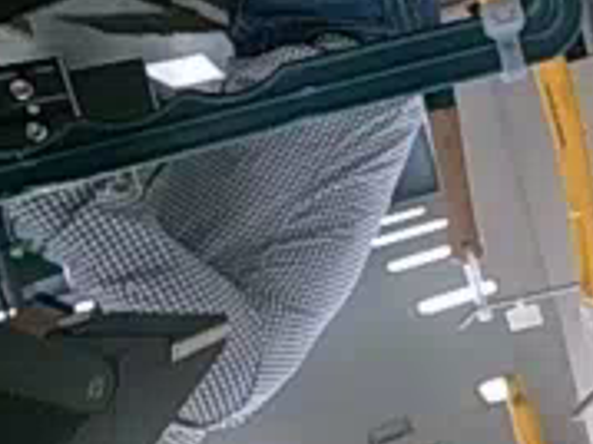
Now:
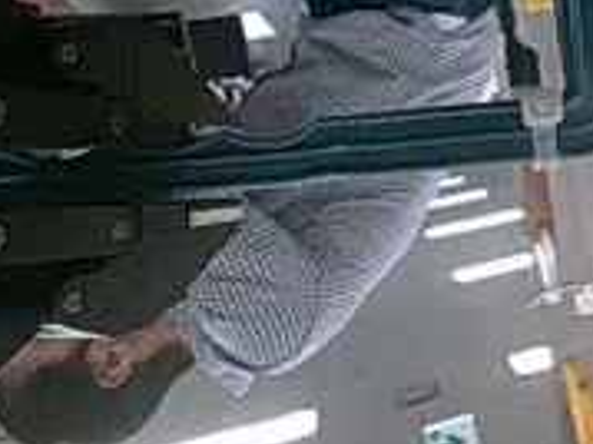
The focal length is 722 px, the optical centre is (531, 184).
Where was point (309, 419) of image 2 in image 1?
out of view
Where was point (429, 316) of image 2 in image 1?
[395, 350]
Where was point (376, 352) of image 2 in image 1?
[343, 392]
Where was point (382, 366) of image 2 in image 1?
[350, 405]
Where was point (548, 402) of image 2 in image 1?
hidden
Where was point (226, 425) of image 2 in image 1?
out of view
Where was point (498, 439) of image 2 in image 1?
out of view
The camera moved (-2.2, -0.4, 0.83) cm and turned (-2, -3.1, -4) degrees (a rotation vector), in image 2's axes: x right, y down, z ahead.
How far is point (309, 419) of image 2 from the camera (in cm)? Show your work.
In image 1: out of view, so can't triangulate
Depth: about 366.1 cm
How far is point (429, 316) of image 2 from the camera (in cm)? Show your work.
In image 1: (395, 350)
Lens distortion: small
Corrected for the turn = (395, 350) rotated by (2, 3.1, 4) degrees = (426, 314)
Shift in x = 426 - 429 = -3 px, too small to triangulate
Depth: about 396.7 cm
